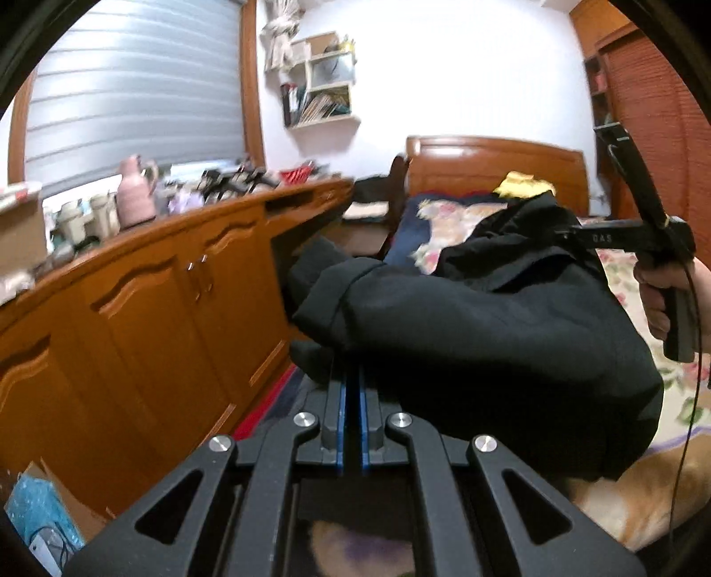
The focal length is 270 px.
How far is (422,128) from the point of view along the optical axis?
1694 mm

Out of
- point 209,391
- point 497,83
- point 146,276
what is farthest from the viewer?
point 497,83

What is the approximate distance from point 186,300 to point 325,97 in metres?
1.769

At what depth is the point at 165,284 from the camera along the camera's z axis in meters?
0.555

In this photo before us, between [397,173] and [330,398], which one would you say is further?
[397,173]

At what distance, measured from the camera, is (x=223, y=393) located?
0.779 meters

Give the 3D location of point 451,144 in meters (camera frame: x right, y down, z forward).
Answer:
(0.703, -1.079, 1.661)

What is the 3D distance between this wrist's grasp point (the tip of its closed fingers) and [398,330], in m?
0.042

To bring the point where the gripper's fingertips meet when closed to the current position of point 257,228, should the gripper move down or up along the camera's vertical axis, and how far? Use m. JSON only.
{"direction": "up", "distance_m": 0.267}

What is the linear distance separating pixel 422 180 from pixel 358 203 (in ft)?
1.619

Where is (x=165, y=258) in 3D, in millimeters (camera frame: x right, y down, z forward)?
(-457, -89, 547)

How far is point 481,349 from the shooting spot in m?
0.091

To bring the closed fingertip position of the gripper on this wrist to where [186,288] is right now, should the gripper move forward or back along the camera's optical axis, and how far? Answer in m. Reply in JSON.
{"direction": "forward", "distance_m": 0.491}

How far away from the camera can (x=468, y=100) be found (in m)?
1.483

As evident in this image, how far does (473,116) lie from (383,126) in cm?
68.6

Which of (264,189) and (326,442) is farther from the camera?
(264,189)

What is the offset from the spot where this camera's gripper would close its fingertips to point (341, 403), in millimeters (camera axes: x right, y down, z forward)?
(-4, 2, -43)

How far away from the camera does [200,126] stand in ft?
3.481

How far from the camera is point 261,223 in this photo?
0.914 metres

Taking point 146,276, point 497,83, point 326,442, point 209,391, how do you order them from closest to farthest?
point 326,442, point 146,276, point 209,391, point 497,83

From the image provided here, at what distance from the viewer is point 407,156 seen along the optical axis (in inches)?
70.19

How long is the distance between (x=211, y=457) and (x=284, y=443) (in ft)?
0.070

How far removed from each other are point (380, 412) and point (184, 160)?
1.433m

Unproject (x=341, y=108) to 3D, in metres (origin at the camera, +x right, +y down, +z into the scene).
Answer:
(-0.083, -1.338, 1.639)

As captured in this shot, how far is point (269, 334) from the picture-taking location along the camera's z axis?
102.6 cm

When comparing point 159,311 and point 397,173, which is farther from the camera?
point 397,173

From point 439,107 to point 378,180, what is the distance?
0.762 metres
